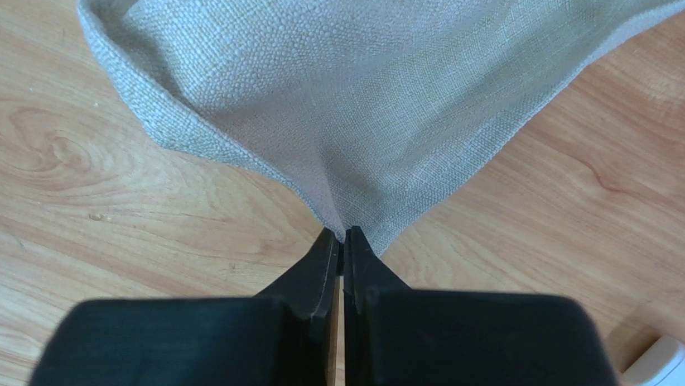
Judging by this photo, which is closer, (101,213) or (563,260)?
(101,213)

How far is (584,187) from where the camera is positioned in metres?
0.159

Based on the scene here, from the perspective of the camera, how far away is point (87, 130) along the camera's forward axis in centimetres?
13.3

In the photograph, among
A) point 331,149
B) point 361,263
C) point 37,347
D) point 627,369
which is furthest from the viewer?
point 627,369

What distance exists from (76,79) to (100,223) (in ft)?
0.181

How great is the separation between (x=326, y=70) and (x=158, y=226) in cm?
9.6

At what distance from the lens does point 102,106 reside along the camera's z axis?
0.131m

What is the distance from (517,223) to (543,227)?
1.3 cm

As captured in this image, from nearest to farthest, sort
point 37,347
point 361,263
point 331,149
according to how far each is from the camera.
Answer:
point 361,263
point 331,149
point 37,347

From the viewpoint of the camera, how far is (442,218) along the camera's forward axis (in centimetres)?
15.7

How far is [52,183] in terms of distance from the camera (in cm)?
13.7

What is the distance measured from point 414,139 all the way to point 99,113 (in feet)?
0.389

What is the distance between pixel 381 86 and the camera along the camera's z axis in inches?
5.17

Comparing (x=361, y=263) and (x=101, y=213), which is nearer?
(x=361, y=263)

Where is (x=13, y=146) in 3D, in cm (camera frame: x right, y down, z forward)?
(-12.2, -1.7, 13.2)

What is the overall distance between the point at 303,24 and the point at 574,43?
109 millimetres

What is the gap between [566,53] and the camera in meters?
0.133

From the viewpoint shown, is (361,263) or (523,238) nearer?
(361,263)

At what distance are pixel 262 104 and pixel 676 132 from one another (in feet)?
0.581

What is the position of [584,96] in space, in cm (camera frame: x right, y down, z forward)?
(10.0, -4.0, 14.7)

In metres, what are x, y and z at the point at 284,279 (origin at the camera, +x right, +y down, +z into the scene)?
(-0.015, 0.022, 0.091)

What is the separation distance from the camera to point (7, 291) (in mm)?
147

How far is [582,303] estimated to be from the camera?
0.579ft
